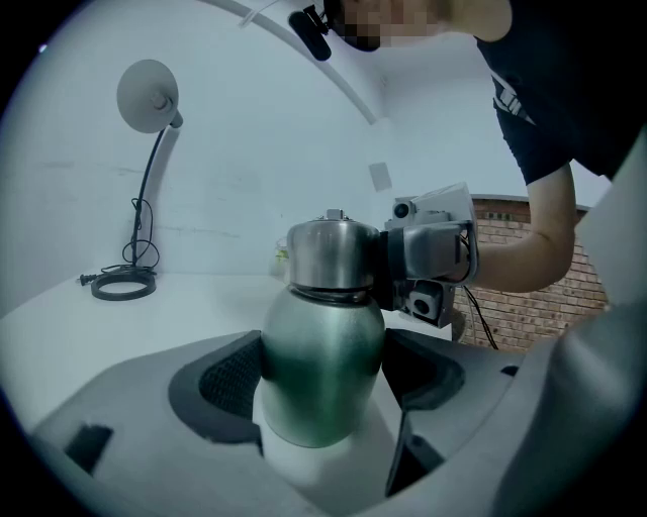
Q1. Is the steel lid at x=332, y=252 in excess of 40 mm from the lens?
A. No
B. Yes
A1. B

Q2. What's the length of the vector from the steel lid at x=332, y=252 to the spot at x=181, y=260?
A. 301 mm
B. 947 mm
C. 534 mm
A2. C

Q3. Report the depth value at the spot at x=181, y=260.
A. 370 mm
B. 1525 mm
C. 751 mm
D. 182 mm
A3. A

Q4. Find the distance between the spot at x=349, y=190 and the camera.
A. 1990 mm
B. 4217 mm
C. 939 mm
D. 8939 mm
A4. C

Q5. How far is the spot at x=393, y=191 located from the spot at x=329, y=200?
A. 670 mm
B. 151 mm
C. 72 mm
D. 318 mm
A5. A

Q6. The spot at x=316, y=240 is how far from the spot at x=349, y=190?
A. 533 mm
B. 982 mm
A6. B

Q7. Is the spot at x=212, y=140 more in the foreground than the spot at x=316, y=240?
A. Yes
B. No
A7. B

